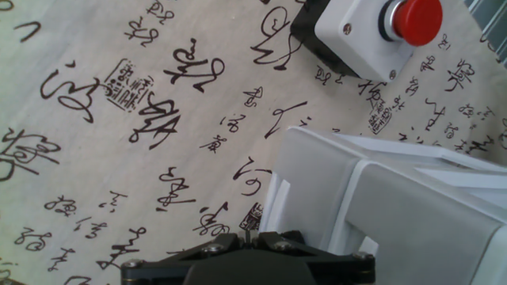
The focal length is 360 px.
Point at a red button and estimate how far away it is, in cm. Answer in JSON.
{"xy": [417, 15], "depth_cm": 22.1}
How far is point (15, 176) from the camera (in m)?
0.23
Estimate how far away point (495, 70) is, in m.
0.42
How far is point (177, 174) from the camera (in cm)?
27.8
